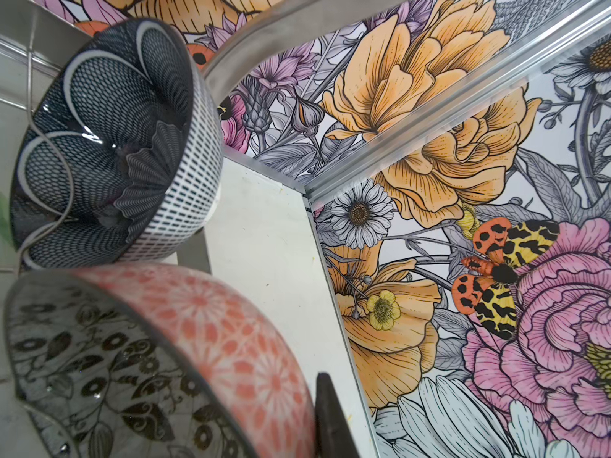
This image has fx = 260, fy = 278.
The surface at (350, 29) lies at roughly 278 millimeters from the camera.
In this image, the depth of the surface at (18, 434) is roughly 111 millimeters.
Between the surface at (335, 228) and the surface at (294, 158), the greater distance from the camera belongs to the surface at (335, 228).
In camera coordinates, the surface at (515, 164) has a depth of 363 millimeters.
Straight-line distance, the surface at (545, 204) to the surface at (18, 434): 514 millimeters.
